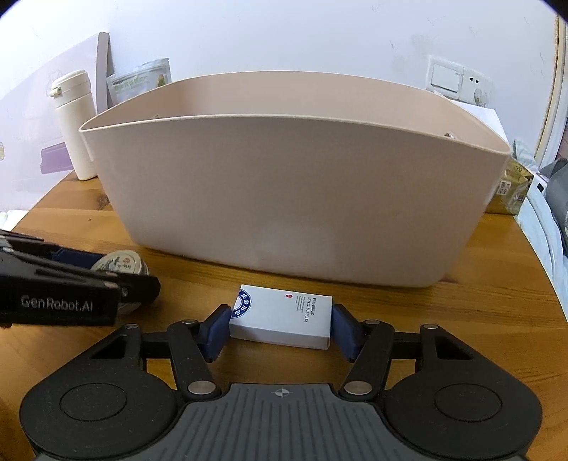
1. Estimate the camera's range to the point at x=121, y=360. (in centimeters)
around 6.1 cm
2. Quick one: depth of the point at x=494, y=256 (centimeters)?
around 19.8 cm
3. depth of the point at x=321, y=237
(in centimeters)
around 14.3 cm
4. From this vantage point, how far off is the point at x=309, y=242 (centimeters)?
around 14.8 cm
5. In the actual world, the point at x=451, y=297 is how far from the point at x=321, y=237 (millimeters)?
around 118 mm
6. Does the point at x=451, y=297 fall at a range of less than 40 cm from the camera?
yes
